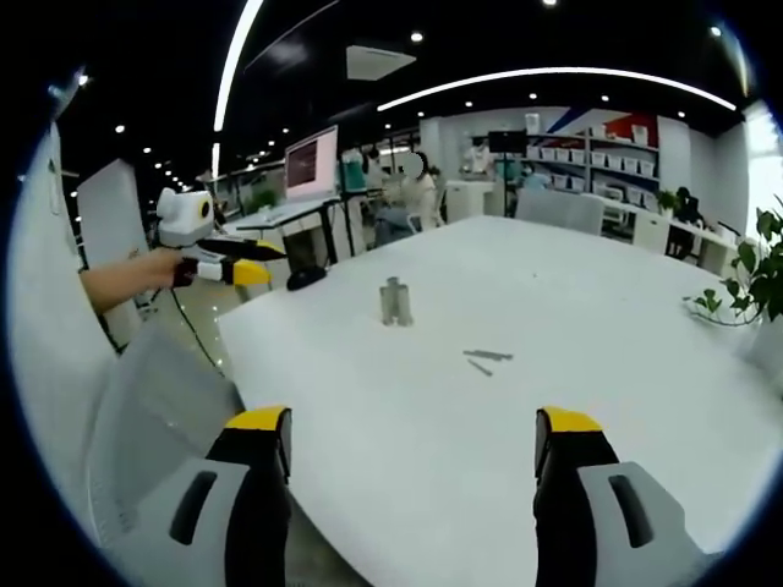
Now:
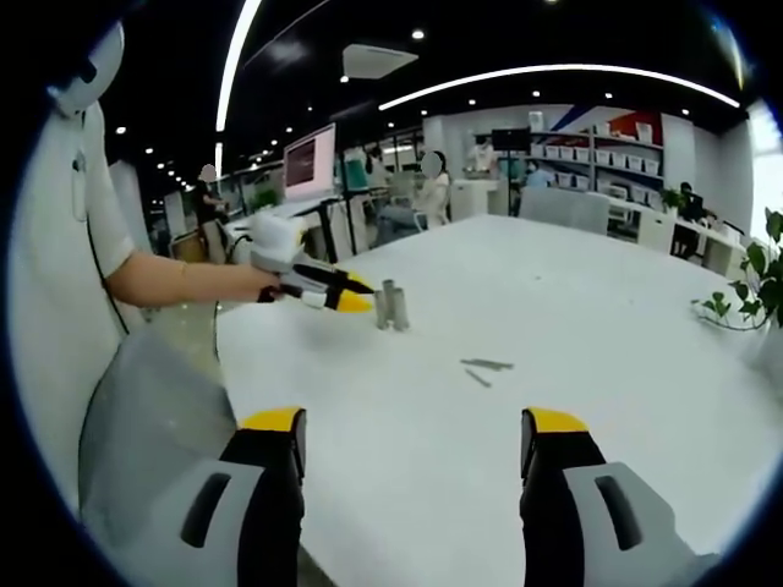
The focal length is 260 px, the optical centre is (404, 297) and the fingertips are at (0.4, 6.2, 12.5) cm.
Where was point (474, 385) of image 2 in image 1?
[477, 376]
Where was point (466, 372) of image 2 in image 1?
[469, 362]
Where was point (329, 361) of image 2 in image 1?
[335, 354]
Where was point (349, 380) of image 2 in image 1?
[355, 372]
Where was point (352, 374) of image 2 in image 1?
[359, 366]
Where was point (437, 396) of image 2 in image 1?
[442, 386]
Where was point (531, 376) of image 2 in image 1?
[531, 367]
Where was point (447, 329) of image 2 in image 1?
[449, 324]
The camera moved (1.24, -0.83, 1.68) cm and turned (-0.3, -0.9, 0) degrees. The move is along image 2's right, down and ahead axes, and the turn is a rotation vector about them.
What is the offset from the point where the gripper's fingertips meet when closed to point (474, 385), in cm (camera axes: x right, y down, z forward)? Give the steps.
Same point in image 1: (477, 376)
Lens distortion: too large to triangulate
Estimated depth ≈ 28.1 cm
Right of the camera ≈ 8.1 cm
Down from the camera ≈ 10.3 cm
Offset = (right, down, depth) − fingertips = (8.1, 10.3, 28.1) − (0.4, 6.2, 12.5) = (7.7, 4.1, 15.6) cm
Between the fingers? no
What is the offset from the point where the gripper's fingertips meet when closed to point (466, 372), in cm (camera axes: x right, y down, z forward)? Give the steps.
Same point in image 1: (469, 362)
Lens distortion: small
Corrected for the turn = (469, 362) rotated by (0.3, 0.9, 0) degrees = (473, 361)
Shift in y = 361 − 372 = -11 px
Pixels from centre = 361 − 297 = 64 px
Depth = (focal length × move down − pixels from centre × move ahead) / shift = (260 × (-0.83) − 64 × 1.68) / (-11) = (-215.8 − 107.52) / (-11) = -323.32 / (-11) = 29.4 cm
Right of the camera ≈ 7.4 cm
Down from the camera ≈ 9.0 cm
Offset = (right, down, depth) − fingertips = (7.4, 9.0, 29.4) − (0.4, 6.2, 12.5) = (7.0, 2.8, 16.9) cm
Between the fingers? no
